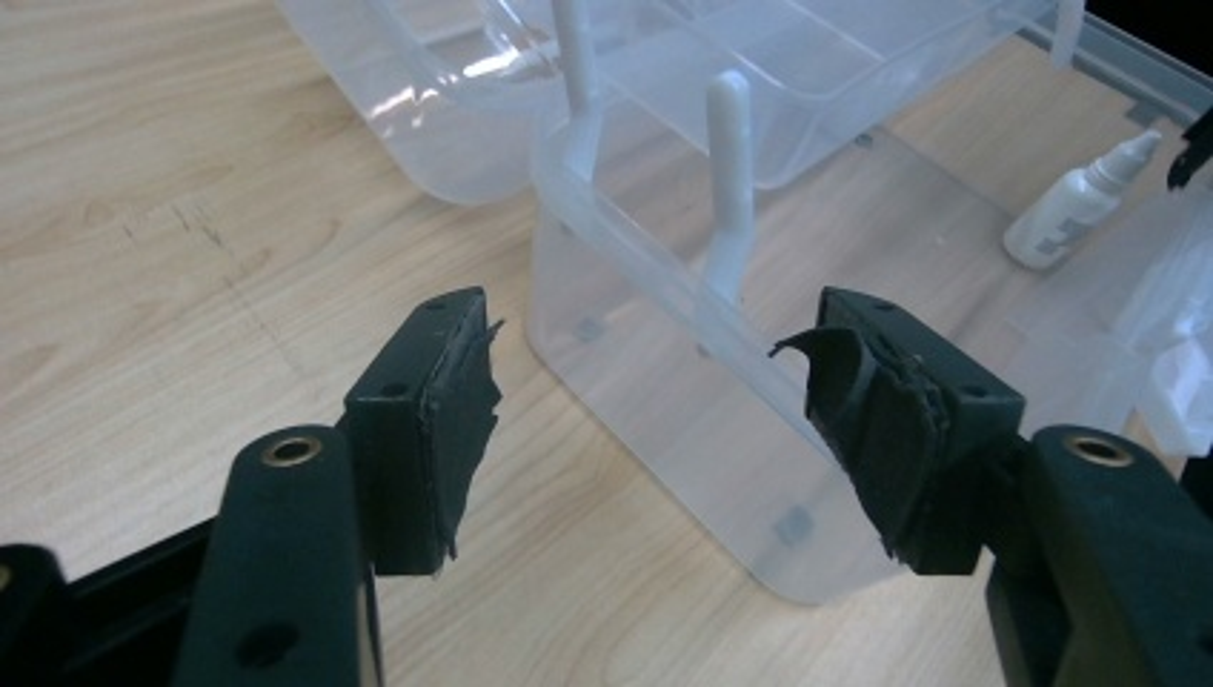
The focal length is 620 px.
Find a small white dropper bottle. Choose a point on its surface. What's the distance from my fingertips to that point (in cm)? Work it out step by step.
Where the fingertips would meet: pixel (634, 316), depth ≈ 10.8 cm
Small white dropper bottle: pixel (1077, 201), depth ≈ 32.3 cm
Forward = object depth - fingertip depth = 32.3 - 10.8 = 21.5 cm
Right of the fingertips ≈ 24.2 cm
Down from the fingertips ≈ -7.0 cm
Straight-line distance = sqrt(forward^2 + right^2 + down^2) = sqrt(21.5^2 + 24.2^2 + (-7.0)^2) = 33.1 cm
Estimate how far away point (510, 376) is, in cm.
26.2
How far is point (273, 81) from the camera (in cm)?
33.6
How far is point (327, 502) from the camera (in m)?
0.06
